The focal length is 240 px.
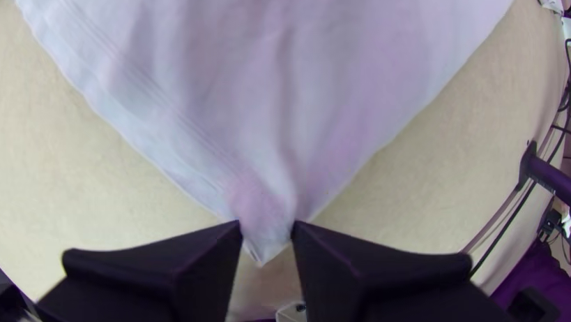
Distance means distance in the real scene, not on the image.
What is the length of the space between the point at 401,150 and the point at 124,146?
0.495 feet

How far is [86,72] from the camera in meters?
0.08

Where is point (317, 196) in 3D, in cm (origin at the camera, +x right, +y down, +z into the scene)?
(1.7, 1.9, 12.9)

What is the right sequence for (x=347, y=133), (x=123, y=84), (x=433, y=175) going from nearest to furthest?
(x=123, y=84)
(x=347, y=133)
(x=433, y=175)

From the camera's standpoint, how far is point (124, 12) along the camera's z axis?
7.5 centimetres

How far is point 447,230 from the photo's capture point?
0.17 metres

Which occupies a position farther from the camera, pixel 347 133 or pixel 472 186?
pixel 472 186

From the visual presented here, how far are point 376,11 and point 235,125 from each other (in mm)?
91

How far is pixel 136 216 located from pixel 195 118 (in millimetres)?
69

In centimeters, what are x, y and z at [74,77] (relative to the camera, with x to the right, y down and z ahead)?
(-10.4, -4.2, 8.0)

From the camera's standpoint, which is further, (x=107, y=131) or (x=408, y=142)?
(x=408, y=142)

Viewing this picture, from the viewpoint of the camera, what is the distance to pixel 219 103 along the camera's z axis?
4.00 inches

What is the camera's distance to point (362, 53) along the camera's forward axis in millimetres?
106

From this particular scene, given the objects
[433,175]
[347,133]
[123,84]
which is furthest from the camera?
[433,175]

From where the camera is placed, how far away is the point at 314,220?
5.44 inches

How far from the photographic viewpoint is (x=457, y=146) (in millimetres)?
140

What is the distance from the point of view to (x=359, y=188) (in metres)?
0.14

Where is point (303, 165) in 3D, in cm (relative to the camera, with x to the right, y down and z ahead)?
(0.9, 0.2, 11.9)

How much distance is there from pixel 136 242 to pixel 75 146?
6.9cm

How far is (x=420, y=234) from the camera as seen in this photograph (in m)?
0.17

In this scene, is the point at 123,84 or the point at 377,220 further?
the point at 377,220

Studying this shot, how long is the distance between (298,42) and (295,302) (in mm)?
179

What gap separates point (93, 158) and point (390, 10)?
0.575 ft
